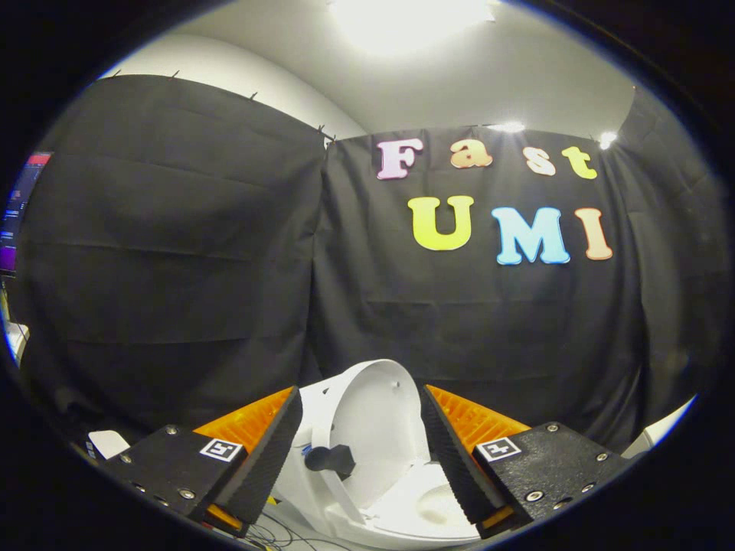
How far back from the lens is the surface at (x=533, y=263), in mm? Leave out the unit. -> 905
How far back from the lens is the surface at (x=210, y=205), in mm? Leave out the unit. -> 835
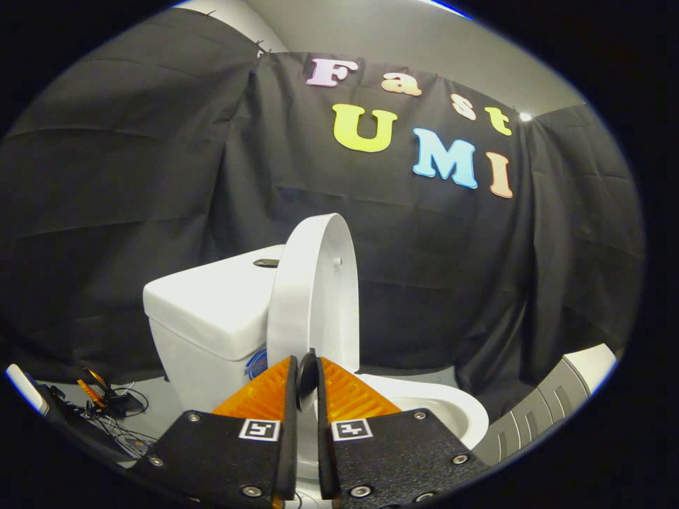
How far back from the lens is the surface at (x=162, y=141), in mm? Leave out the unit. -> 553
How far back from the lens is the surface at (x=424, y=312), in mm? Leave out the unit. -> 998
